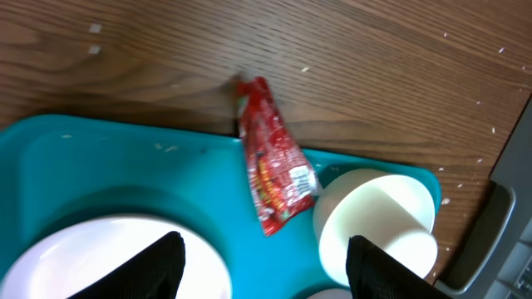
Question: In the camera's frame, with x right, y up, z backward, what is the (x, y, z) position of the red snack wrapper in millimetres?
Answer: (12, -19, -220)

